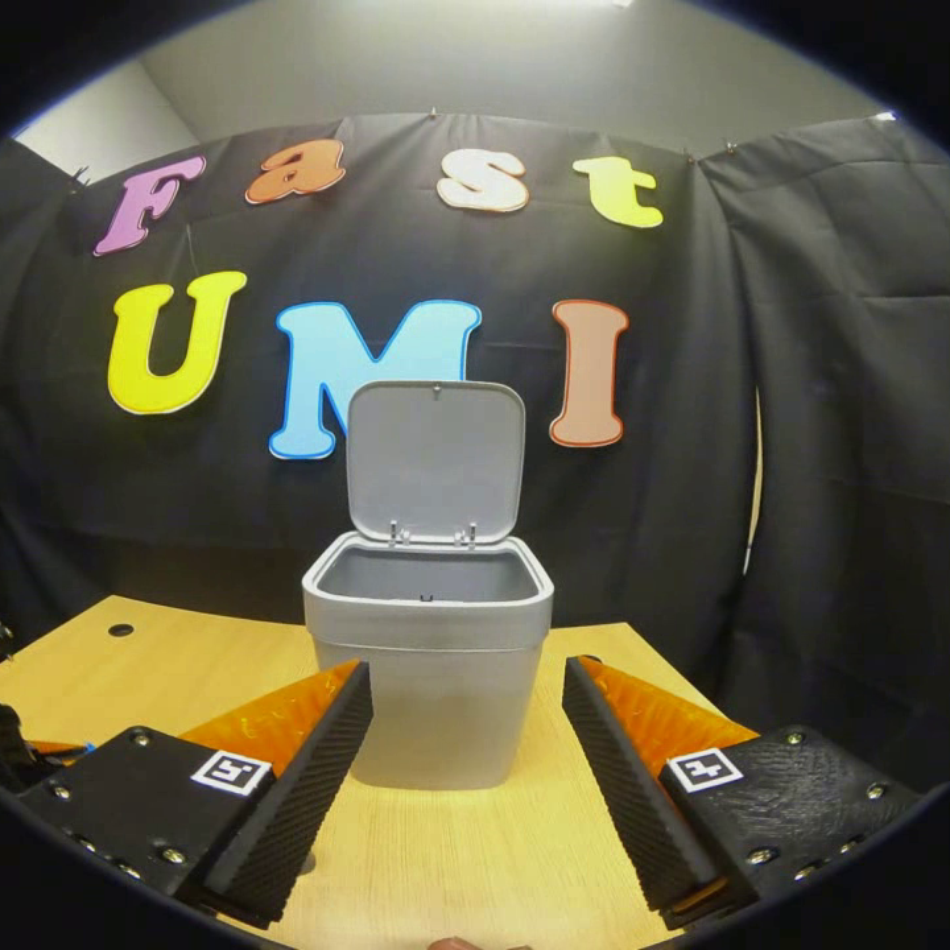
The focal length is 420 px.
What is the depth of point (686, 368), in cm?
71.7
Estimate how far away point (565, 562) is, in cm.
76.2
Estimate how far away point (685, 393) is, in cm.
72.7
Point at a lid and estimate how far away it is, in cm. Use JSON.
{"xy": [430, 430], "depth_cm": 42.4}
